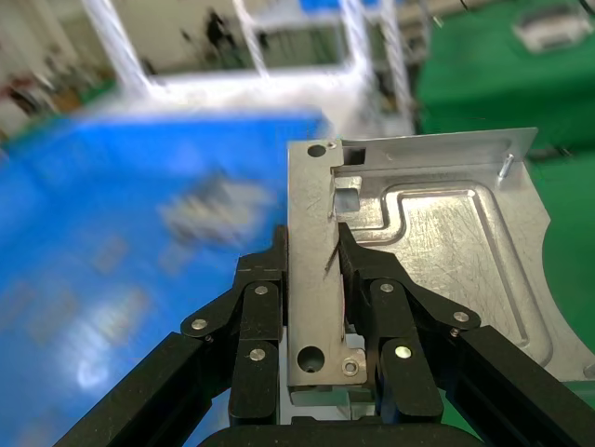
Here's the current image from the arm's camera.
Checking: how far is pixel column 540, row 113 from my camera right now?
Approximately 1182 mm
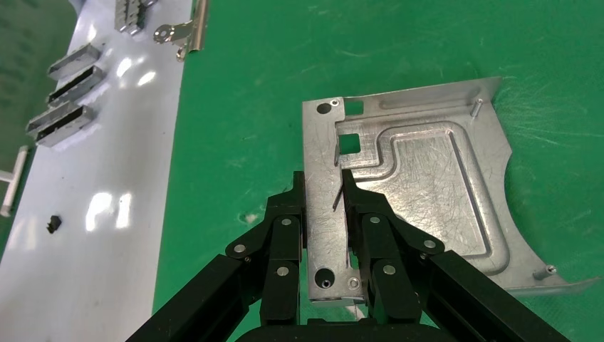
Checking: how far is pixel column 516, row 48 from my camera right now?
Approximately 191 mm
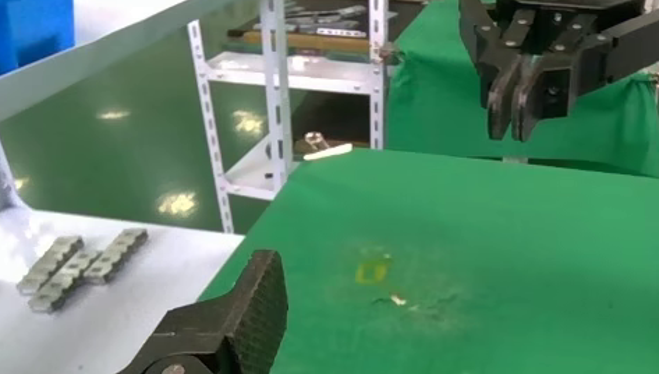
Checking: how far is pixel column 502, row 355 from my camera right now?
Approximately 530 mm
